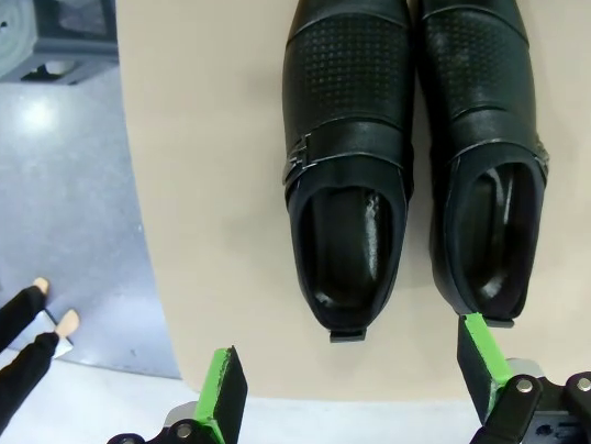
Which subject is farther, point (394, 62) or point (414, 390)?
point (414, 390)

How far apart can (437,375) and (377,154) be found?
0.270 m

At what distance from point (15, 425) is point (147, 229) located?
9.830 feet

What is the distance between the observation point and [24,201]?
145.1 cm

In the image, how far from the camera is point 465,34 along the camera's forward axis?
0.221m

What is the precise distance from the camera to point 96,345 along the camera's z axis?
167.9cm

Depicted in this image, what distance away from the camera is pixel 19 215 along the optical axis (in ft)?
4.869

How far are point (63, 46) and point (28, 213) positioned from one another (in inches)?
36.17

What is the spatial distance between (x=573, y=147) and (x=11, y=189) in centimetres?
188.8

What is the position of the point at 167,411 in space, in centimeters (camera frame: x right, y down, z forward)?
(-62.6, 92.4, 173.2)

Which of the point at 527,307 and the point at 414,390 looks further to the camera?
the point at 414,390

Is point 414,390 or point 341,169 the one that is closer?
point 341,169

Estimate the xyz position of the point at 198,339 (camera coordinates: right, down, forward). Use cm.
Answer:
(-9.9, 11.9, 38.7)

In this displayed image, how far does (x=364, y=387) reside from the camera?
0.384 metres

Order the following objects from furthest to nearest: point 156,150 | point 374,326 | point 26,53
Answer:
1. point 26,53
2. point 374,326
3. point 156,150

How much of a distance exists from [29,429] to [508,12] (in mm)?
3181

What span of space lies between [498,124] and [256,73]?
179mm

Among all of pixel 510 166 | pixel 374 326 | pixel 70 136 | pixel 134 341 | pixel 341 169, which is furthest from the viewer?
pixel 134 341

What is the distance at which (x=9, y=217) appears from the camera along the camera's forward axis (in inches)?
58.97

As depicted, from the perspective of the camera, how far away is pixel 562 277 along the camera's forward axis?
1.046 ft

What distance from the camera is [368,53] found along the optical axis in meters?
0.227

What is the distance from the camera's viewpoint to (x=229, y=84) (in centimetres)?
29.6

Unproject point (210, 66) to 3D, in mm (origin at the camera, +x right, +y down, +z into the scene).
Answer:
(-66, -123, 293)
